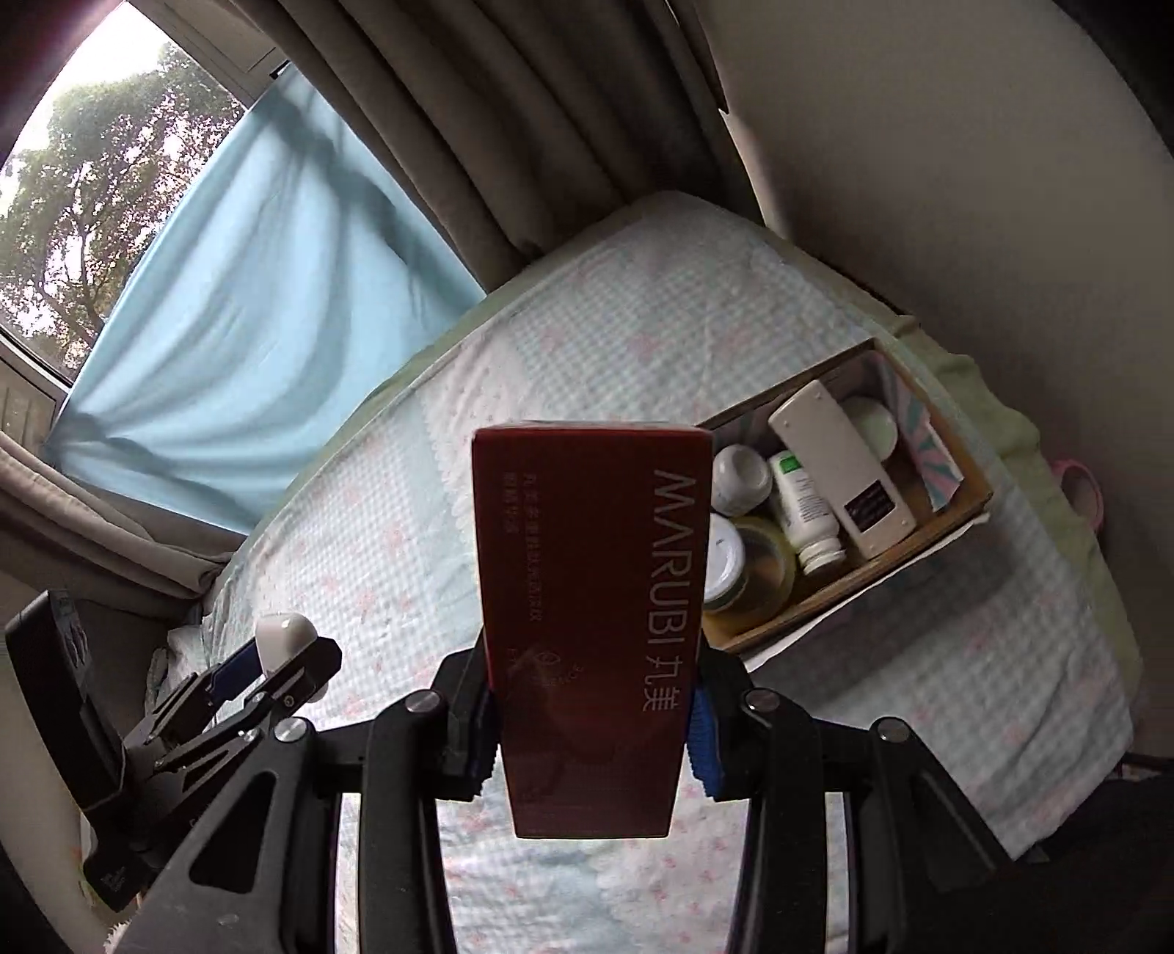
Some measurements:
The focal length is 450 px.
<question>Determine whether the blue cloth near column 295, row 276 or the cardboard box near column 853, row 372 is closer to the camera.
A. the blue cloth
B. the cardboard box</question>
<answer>B</answer>
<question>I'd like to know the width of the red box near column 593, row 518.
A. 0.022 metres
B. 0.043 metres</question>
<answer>B</answer>
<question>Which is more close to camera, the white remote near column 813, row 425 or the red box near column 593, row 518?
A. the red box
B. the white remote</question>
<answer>A</answer>
